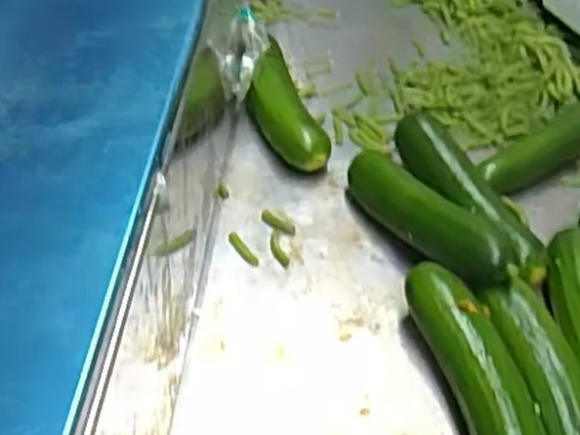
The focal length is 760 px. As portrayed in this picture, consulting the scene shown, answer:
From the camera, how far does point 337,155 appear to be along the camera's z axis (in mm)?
526

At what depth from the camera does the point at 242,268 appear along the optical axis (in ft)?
1.488

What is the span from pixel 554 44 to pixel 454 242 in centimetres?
23.7

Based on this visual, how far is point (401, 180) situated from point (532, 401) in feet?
0.486

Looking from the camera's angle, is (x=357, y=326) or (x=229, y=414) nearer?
(x=229, y=414)

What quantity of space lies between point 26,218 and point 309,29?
44.8 centimetres

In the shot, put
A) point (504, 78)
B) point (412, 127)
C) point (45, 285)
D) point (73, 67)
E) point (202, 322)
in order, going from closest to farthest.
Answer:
point (45, 285) < point (73, 67) < point (202, 322) < point (412, 127) < point (504, 78)

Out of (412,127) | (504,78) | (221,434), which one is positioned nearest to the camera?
(221,434)

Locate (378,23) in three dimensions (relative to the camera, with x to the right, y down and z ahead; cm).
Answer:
(7.4, -16.2, 64.7)

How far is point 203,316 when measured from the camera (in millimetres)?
429

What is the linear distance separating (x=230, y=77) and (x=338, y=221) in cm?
12.3

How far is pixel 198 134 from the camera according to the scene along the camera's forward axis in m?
0.540

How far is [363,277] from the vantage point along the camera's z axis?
0.451 meters

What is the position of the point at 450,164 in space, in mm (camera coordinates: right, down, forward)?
(96, -31, 461)

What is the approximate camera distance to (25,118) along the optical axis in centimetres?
27.4

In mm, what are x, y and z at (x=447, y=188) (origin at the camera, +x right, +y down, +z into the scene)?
(93, -17, 456)

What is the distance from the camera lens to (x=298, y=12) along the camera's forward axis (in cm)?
64.9

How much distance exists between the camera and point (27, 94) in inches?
11.18

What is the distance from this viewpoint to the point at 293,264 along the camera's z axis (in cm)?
45.6

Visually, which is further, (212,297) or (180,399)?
(212,297)

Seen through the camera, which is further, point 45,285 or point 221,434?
point 221,434

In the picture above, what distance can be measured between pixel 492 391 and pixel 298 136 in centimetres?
20.9

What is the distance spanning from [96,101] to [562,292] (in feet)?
0.886
